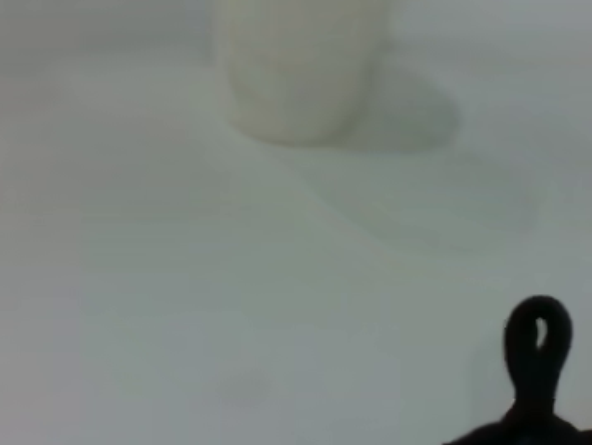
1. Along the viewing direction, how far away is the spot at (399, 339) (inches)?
The spot at (399, 339) sits about 11.3 inches away.
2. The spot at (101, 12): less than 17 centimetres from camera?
no
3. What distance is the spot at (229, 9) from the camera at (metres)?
Maybe 0.331 metres.
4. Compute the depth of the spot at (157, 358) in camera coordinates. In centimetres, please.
Looks like 26.9 centimetres.
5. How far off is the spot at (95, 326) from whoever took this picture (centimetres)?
That's 27.4 centimetres.
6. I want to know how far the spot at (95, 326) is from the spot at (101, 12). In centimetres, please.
roughly 18.1 centimetres
